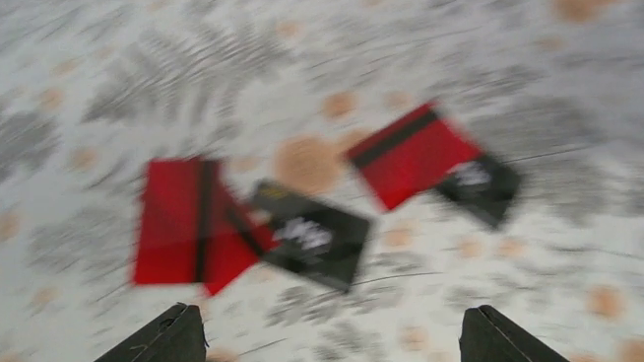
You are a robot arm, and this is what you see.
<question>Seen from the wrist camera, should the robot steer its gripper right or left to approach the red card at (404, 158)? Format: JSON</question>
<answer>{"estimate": "right"}</answer>
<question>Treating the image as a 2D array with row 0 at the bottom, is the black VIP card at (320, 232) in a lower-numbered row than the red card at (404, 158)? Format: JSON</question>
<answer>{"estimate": "yes"}</answer>
